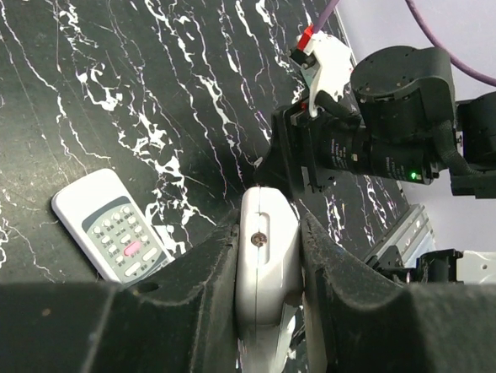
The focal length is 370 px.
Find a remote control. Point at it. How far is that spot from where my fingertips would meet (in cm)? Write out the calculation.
Where the fingertips would meet: at (271, 217), depth ≈ 14.9 cm
Remote control: at (93, 204), depth ≈ 28.6 cm
Ahead = object depth − fingertip depth = 28.6 − 14.9 = 13.7 cm
Right of the fingertips ≈ -14.2 cm
Down from the fingertips ≈ 0.6 cm
Total distance = √(ahead² + right² + down²) = √(13.7² + (-14.2)² + 0.6²) = 19.7 cm
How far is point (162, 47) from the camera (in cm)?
39.1
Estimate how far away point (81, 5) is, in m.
0.333
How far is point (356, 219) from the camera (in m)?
0.606
